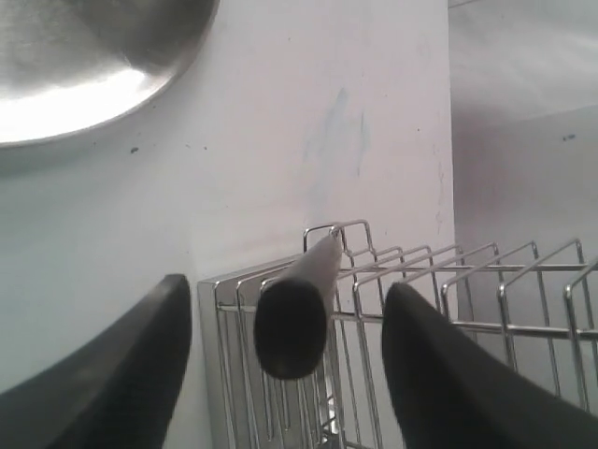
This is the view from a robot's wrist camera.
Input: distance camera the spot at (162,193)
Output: 0.244 meters
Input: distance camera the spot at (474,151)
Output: 0.586 meters
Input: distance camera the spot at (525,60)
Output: 0.534 meters
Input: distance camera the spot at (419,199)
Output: 0.448 meters
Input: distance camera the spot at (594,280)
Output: 0.511 meters
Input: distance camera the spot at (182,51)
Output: 0.251 meters
